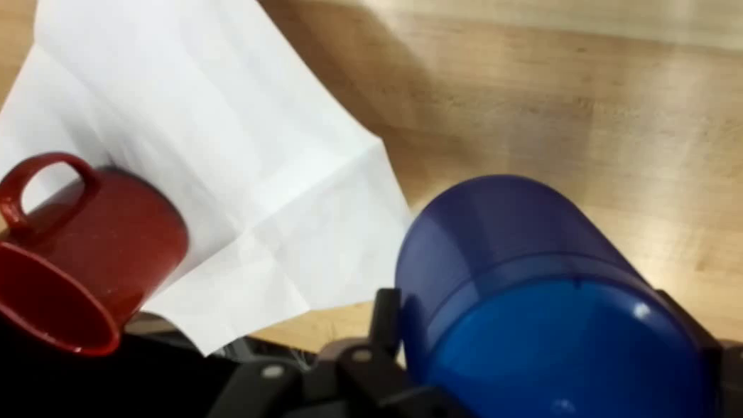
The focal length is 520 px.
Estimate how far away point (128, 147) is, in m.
0.30
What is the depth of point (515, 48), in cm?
20.7
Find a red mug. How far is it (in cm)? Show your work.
Location: (119, 238)
Edges: (15, 324), (127, 172)
Size in the image = √((127 − 15)² + (324 − 172)²) = 189 px
Physical size ≈ 10.4 cm
Depth = focal length × physical size ÷ size in the image = 520 × 10.4 ÷ 189 = 28.6 cm
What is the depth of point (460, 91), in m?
0.23
